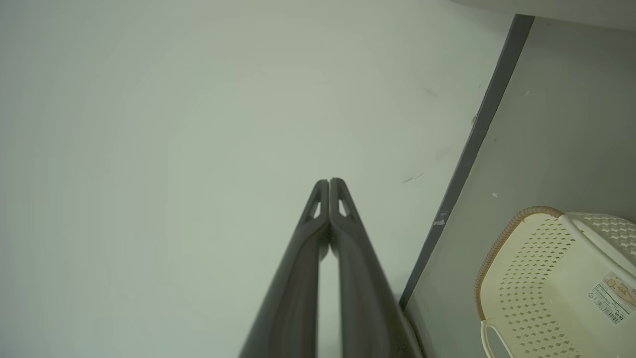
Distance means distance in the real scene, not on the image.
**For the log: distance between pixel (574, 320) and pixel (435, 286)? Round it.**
Best guess: 47 cm.

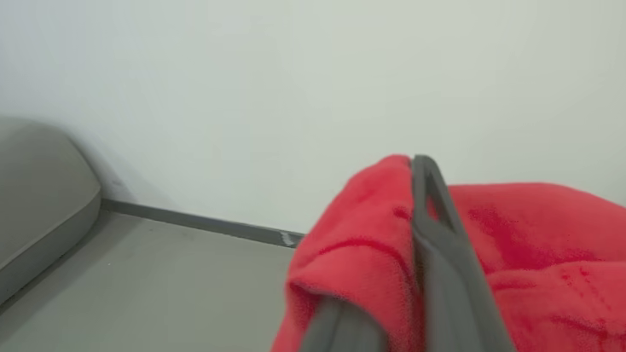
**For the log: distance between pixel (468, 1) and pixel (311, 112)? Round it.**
Best guess: 32 cm.

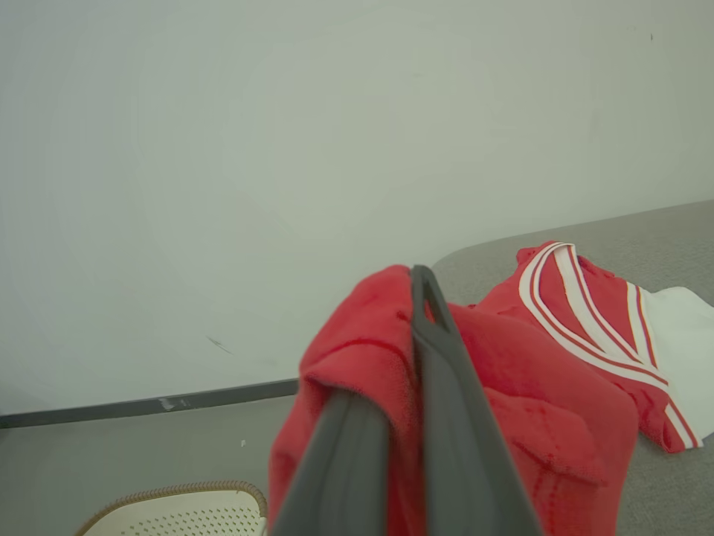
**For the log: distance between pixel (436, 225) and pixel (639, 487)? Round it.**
Best guess: 45 cm.

